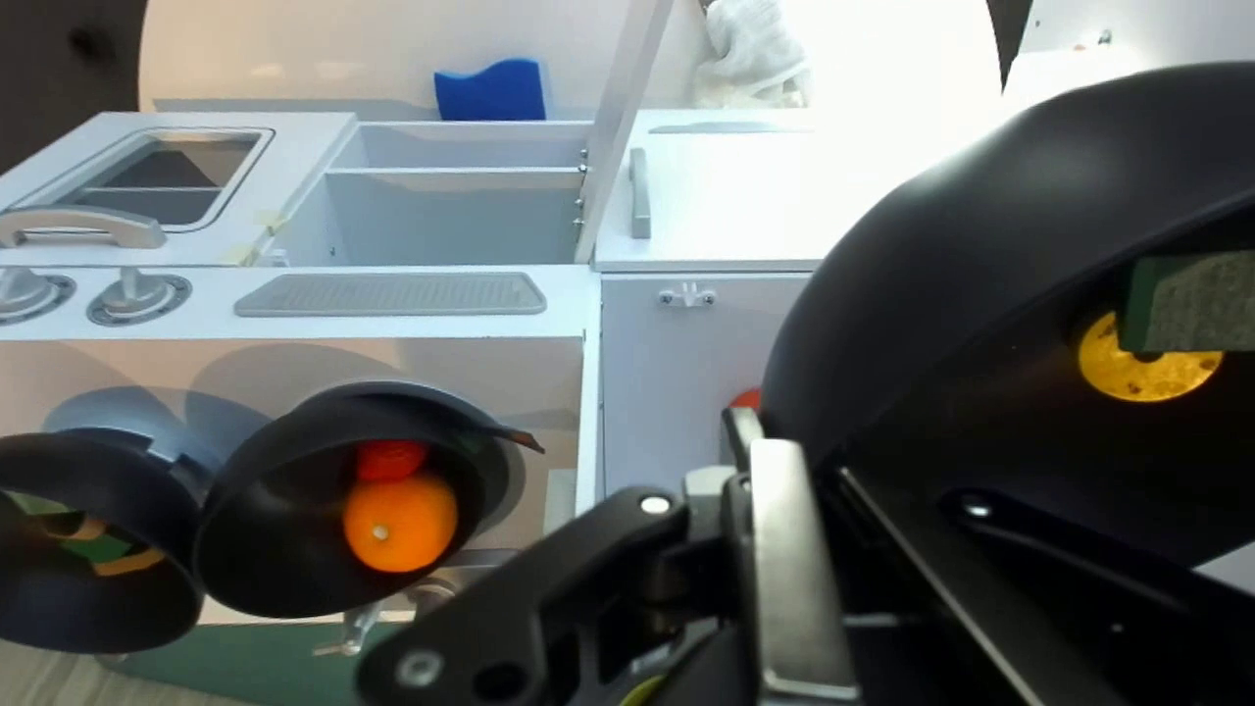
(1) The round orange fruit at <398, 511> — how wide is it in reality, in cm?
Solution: To fit around the round orange fruit at <398, 511>, the fingers should spread 7.2 cm.
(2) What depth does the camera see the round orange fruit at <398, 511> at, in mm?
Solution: The camera is separated from the round orange fruit at <398, 511> by 465 mm.
